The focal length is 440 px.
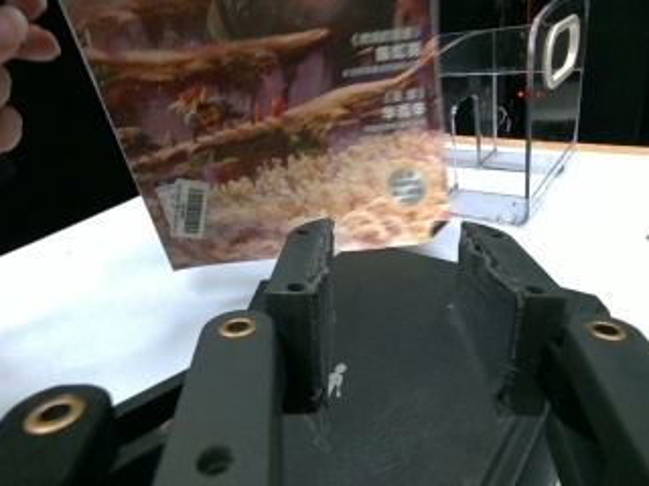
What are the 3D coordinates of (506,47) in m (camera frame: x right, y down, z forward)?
(0.166, -0.179, 0.389)

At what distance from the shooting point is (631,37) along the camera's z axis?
4.236 ft

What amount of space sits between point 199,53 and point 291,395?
0.754ft

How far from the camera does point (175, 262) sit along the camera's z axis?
0.315 metres

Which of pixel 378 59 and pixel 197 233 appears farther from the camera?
pixel 197 233

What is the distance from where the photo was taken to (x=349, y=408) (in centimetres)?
17.8

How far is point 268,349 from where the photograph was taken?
0.067 metres

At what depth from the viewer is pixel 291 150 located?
0.922 feet

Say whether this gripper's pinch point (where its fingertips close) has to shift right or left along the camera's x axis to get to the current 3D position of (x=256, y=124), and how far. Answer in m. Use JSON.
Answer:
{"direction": "left", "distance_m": 0.059}

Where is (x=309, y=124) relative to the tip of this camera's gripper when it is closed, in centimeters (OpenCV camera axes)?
(-2.7, -8.0, 16.2)

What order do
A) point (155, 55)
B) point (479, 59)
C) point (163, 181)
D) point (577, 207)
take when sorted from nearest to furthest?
point (155, 55), point (163, 181), point (577, 207), point (479, 59)

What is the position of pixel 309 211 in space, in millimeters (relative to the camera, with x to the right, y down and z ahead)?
(-9, -21, 296)

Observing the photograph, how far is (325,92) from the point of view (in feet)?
0.867

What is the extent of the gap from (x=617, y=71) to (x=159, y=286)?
1634 mm

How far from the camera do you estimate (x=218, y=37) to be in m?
0.250

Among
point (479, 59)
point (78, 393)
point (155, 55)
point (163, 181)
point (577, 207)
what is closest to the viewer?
point (78, 393)

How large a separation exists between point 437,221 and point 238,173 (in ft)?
0.438

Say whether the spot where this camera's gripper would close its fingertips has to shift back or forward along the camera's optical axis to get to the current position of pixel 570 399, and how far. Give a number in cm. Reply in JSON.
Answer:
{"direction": "back", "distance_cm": 4.6}

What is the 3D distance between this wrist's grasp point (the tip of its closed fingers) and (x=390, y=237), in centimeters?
18.8

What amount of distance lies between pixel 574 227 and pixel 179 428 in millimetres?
327

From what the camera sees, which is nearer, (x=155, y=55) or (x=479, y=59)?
(x=155, y=55)

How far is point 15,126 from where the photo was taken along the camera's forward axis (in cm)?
24.0

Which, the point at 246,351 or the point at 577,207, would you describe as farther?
the point at 577,207

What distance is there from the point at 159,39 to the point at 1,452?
0.805 feet

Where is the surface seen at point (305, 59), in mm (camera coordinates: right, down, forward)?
(-11, -106, 256)

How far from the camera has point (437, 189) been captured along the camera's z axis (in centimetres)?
28.3

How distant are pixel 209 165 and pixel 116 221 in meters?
0.278
